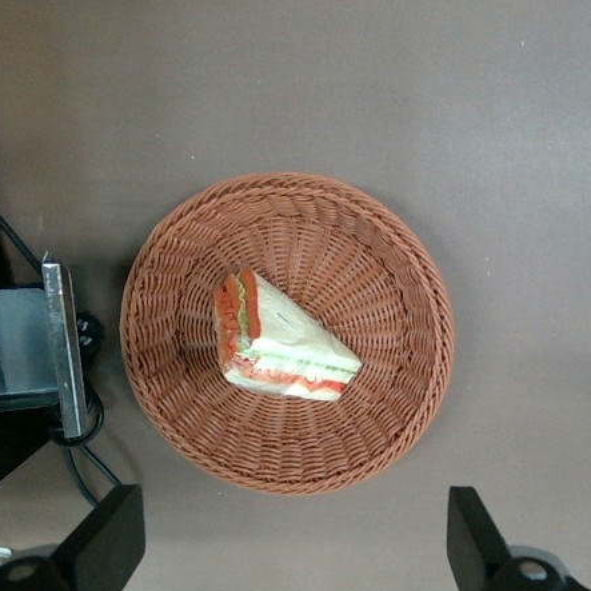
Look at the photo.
**Question:** At what distance from the camera does the basket @ (163, 280) appear? Report lengths in m. Format: JSON
**Answer:** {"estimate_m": 0.462}

**Question:** How far should I advance the hand so its fingertips are level with the sandwich @ (279, 344)? Report lengths in m. Format: JSON
**Answer:** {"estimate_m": 0.222}

**Question:** How far do I need to slide sideways to line up with the sandwich @ (279, 344)? Report lengths in m. Format: JSON Count right as positive.
**Answer:** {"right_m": -0.030}

**Question:** what's the in-plane offset to the basket @ (163, 280) from the tool tip's line
Report lengths in m. Format: JSON Count right and down as positive.
**Answer:** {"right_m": -0.143, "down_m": -0.043}

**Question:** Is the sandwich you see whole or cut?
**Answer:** Cut into a wedge

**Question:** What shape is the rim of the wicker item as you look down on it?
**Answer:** Round

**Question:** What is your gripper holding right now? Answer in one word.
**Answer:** Nothing

